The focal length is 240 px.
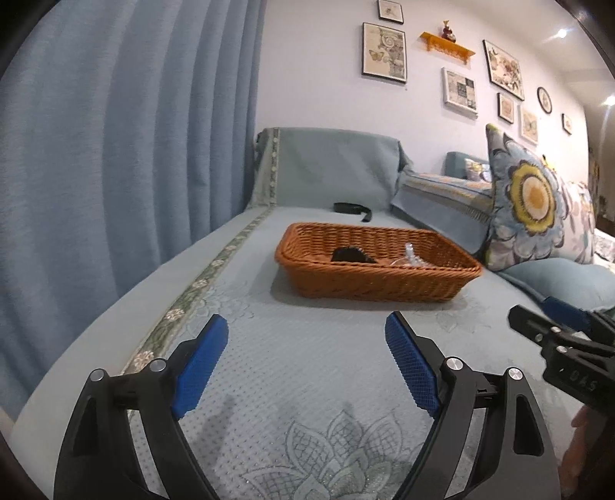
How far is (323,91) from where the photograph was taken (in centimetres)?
118.7

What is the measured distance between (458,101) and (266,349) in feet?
5.985

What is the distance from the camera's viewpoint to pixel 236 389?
0.541 feet

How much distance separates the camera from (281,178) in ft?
3.867

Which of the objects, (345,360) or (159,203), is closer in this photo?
(345,360)

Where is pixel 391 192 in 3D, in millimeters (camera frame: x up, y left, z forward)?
(334, -447, 1178)

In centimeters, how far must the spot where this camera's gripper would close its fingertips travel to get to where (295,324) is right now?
13.4

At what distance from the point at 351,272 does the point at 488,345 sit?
196 millimetres

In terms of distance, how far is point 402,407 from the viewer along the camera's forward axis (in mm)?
150

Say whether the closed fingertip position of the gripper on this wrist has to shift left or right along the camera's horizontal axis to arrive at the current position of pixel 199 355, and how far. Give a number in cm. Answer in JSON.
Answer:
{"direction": "left", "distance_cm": 4.2}

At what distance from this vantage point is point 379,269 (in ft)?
0.850

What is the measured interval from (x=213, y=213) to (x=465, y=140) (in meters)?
1.642

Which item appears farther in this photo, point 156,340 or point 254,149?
point 254,149

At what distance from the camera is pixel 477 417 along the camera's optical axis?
122mm

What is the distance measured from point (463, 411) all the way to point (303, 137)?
4.282ft

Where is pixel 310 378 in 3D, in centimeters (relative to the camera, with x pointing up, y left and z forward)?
(-10.6, -0.3, 18.3)

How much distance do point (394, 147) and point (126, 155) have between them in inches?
50.33

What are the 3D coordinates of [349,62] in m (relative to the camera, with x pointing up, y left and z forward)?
(1.212, -0.264, 1.110)

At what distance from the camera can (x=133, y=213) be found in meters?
0.400

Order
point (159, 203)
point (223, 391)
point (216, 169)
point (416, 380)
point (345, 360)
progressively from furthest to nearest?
point (216, 169) > point (159, 203) > point (345, 360) > point (223, 391) > point (416, 380)

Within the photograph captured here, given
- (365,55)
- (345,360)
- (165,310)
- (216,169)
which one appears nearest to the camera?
(345,360)

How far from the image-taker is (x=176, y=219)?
0.593m

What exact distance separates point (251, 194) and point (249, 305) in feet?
3.452

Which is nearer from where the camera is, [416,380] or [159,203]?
[416,380]

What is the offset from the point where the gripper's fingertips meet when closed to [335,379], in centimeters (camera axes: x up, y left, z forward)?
(-7.2, -2.4, 5.2)

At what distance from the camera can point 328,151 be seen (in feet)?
3.816

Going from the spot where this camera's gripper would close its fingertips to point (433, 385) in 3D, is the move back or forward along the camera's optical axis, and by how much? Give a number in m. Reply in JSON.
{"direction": "back", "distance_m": 0.069}
